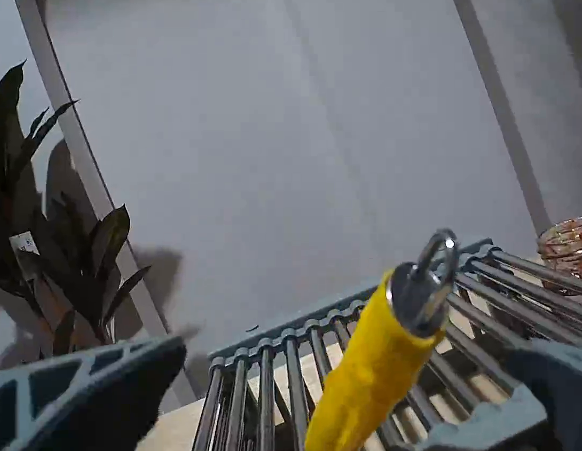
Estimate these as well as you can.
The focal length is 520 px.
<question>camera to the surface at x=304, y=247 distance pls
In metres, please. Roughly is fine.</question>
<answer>1.8</answer>
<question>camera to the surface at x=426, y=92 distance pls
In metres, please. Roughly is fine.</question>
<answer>1.6</answer>
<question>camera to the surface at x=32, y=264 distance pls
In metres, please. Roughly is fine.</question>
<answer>1.4</answer>
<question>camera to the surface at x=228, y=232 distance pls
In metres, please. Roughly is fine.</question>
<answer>1.8</answer>
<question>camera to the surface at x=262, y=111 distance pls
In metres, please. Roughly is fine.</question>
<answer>1.8</answer>
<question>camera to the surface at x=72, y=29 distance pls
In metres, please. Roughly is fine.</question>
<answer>1.7</answer>
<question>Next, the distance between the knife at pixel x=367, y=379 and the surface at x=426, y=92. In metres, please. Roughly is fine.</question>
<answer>1.6</answer>
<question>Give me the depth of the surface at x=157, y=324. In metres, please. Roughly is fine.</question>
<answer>1.7</answer>
